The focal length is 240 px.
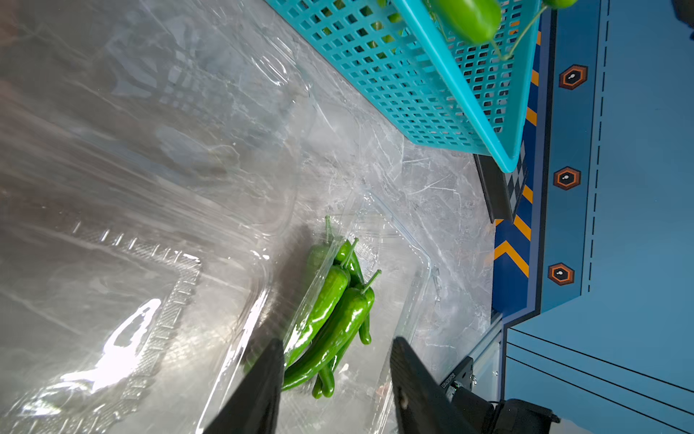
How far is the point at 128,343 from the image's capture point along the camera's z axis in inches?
5.32

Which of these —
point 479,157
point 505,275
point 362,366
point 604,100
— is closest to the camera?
point 362,366

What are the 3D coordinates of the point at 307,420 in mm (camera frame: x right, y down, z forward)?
(-30, 177, 222)

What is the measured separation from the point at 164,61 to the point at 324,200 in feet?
0.45

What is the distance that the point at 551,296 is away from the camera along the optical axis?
0.55 m

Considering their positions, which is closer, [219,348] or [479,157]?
[219,348]

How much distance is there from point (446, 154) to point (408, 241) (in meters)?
0.15

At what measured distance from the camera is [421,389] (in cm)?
6.7

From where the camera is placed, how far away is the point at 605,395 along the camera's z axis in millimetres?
496

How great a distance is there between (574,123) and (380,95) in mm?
551

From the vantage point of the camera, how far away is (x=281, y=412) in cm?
8.1

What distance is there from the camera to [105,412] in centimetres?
13.0

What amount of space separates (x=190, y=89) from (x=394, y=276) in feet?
0.85

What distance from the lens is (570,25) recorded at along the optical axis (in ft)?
1.69

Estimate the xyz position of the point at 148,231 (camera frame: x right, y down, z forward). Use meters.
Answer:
(-0.109, 0.009, 0.138)

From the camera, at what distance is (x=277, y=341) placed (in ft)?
0.31

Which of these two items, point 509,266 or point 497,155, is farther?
point 509,266

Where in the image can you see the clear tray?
[424,263]
